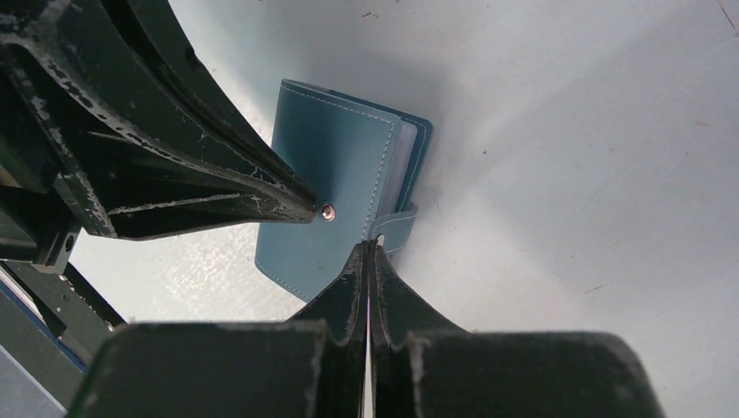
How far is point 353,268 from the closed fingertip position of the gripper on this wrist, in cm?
3.9

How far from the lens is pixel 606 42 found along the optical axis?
0.522ft

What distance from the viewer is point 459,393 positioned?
0.097 ft

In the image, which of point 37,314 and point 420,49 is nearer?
point 420,49

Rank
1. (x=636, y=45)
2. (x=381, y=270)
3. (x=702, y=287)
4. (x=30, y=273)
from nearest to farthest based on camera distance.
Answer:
(x=381, y=270) → (x=636, y=45) → (x=702, y=287) → (x=30, y=273)

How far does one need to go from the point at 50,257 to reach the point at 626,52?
23.4cm

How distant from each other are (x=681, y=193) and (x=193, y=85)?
20.8cm

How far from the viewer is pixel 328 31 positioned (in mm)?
185

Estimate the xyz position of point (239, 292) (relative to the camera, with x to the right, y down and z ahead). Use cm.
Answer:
(-9.0, 5.6, 25.2)

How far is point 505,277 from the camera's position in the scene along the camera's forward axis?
204mm

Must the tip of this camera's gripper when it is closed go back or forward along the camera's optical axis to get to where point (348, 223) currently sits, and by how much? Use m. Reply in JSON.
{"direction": "forward", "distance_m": 0.025}

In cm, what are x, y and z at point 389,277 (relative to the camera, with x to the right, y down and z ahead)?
(0.5, 1.9, 10.4)

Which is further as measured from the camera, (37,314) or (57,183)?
(37,314)

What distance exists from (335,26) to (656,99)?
0.490ft

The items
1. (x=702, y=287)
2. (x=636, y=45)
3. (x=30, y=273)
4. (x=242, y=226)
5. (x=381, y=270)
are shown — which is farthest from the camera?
(x=30, y=273)

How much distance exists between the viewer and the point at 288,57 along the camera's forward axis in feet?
0.637

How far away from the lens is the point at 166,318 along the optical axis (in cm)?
27.7

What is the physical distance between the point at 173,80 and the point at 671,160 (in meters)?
0.203

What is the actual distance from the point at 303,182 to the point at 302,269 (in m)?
0.052

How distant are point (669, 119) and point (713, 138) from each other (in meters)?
0.020

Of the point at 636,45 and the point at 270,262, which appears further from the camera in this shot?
the point at 270,262

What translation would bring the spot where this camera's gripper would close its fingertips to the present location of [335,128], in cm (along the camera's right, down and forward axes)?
(-1.5, -5.3, 1.9)

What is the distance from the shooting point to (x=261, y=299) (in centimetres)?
25.0

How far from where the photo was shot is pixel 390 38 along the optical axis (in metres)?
0.180

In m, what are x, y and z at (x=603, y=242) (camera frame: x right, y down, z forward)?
(0.115, 0.017, 0.186)

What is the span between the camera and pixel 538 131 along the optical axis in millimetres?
177

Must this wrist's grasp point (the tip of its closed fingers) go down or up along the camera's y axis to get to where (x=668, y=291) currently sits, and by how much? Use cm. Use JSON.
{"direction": "down", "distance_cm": 2.4}
